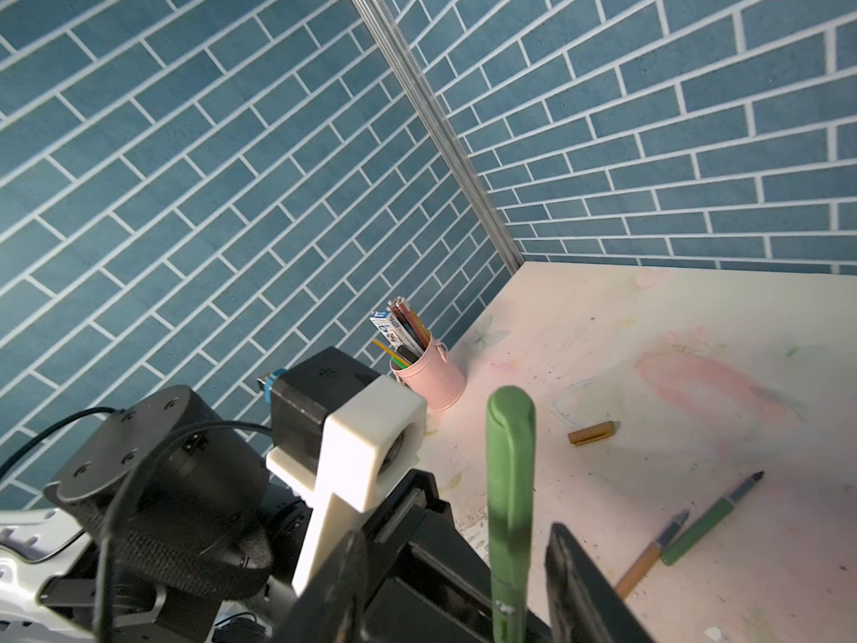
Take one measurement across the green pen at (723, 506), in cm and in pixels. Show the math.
Physical size ≈ 12.4 cm
Opposite edges: (663, 562), (761, 471)
Apparent size = √((761 - 663)² + (562 - 471)²) = 134 px
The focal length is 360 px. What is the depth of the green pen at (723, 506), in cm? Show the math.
Depth = focal length × physical size / apparent size = 360 × 12.4 / 134 = 33.3 cm
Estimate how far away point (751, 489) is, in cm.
34.1
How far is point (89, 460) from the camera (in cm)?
16.1
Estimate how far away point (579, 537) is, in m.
0.399
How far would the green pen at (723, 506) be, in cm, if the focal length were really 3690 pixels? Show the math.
Depth = focal length × physical size / apparent size = 3690 × 12.4 / 134 = 341.5 cm
